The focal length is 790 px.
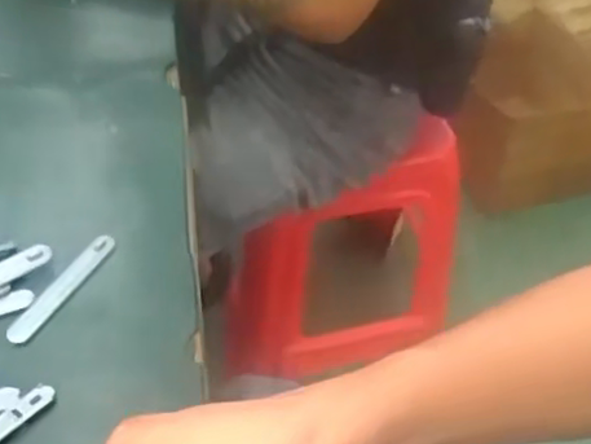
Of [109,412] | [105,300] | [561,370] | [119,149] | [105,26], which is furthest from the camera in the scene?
[105,26]

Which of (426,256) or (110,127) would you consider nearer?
(110,127)

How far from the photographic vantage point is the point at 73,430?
435mm

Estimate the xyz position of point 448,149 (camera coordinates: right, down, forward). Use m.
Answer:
(0.202, -0.098, 1.048)

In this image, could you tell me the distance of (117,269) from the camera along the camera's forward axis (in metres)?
0.52

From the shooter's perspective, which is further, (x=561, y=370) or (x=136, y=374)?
(x=136, y=374)

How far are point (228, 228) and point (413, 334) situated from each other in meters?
0.47

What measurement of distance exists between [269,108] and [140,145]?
311 mm

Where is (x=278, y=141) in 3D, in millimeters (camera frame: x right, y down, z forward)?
(-19, -92, 888)

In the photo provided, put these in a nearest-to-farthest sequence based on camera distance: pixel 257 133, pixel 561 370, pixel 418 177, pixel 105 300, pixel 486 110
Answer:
pixel 561 370, pixel 105 300, pixel 257 133, pixel 418 177, pixel 486 110

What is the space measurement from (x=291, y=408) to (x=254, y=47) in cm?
64.5

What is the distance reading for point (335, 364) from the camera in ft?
4.00

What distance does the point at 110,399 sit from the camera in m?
0.45

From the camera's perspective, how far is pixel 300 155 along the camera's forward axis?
0.90 meters

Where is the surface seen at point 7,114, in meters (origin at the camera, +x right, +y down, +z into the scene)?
(-0.225, -0.085, 0.611)

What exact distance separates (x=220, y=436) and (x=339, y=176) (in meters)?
0.64

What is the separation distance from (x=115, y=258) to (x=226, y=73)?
0.45 metres

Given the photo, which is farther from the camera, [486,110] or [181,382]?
[486,110]

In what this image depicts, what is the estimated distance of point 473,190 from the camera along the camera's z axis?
1.53 metres

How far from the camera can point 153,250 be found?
0.54 metres

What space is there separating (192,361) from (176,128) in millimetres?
226

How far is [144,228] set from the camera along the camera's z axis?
0.55 metres

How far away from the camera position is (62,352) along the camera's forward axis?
0.47 m
